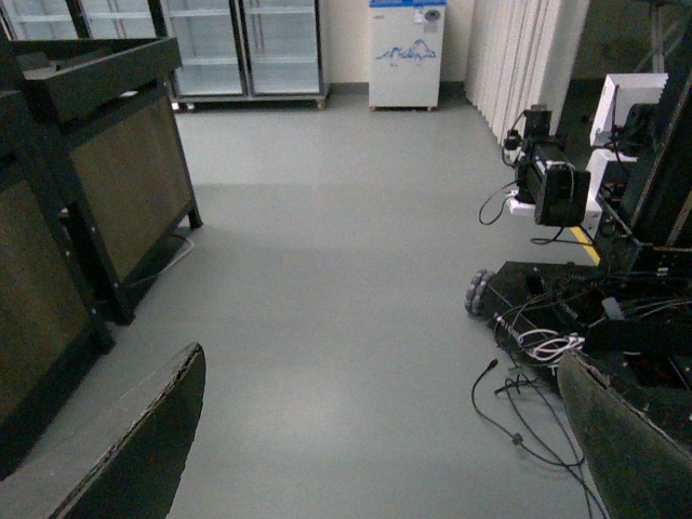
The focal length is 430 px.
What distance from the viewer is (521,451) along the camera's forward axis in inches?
36.75

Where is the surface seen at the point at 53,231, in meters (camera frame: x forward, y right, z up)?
(1.081, -0.742, 0.083)

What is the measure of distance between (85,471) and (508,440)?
1.043 m

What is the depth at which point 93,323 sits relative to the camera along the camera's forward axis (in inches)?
47.61

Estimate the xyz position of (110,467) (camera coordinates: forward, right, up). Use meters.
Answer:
(0.066, -0.036, -0.031)

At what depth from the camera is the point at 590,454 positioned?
88 mm

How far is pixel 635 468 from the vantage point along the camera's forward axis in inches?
3.02

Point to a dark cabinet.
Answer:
(108, 162)

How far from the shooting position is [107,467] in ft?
0.213

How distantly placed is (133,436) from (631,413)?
8.7 cm

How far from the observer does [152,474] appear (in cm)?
7.7

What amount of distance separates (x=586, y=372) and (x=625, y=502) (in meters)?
0.024

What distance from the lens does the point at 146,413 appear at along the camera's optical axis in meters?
0.074

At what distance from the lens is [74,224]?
45.68 inches

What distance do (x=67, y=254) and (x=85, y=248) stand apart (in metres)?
0.071
